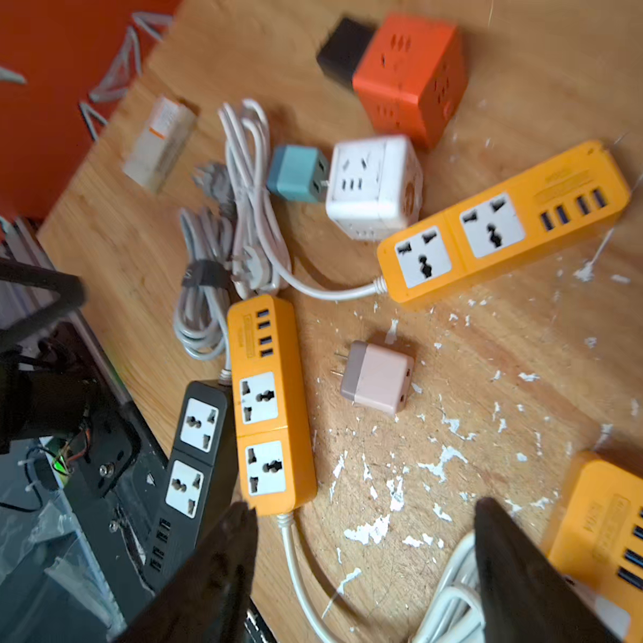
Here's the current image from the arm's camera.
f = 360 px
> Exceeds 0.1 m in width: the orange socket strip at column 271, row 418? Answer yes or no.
No.
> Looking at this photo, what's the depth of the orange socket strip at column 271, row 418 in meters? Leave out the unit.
0.277
